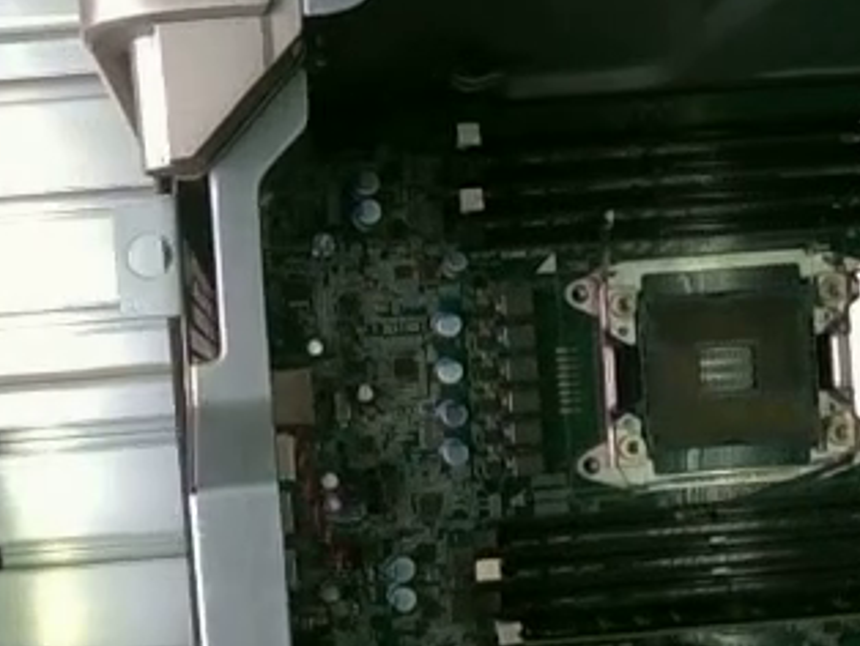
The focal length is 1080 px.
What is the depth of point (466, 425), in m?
0.352
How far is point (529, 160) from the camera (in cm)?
34.7
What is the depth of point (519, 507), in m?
0.354
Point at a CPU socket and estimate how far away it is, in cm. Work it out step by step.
Position in the image: (724, 346)
Edge pixels: (601, 376), (844, 358)
Span in pixels = sqrt((844 - 601)**2 + (376 - 358)**2) = 244 px
Real span ~ 8.0 cm
Distance from the camera = focal length * real span / span in pixels = 1080 * 8.0 / 244 = 35.4 cm
